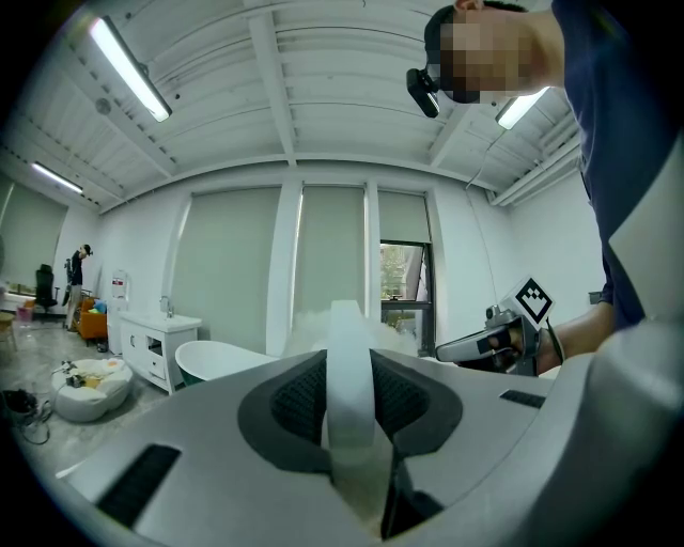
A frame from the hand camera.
Q1. What depth would a depth sensor at the camera report for the spot at pixel 451,169?
1) 3.3ft
2) 5.3ft
3) 2.0ft
A1. 2)

Q2. What depth would a depth sensor at the camera report for the spot at pixel 369,137?
1) 10.4ft
2) 4.8ft
A2. 2)

Q3. What depth would a depth sensor at the camera report for the spot at pixel 253,294?
1) 2.9ft
2) 5.3ft
3) 1.6ft
A3. 2)

Q4. What depth would a depth sensor at the camera report for the spot at pixel 252,319?
1) 5.1ft
2) 3.2ft
3) 1.2ft
4) 2.0ft
A4. 1)

Q5. What depth would a depth sensor at the camera report for the spot at pixel 313,144?
1) 5.1ft
2) 3.1ft
A5. 1)

Q6. What depth would a depth sensor at the camera report for the spot at pixel 317,232?
1) 3.6ft
2) 1.4ft
3) 5.8ft
4) 2.3ft
A6. 3)

Q7. Where along the depth axis is the spot at pixel 218,169, counting from the camera?
1) 7.6ft
2) 11.4ft
3) 5.1ft
4) 17.2ft
A7. 3)

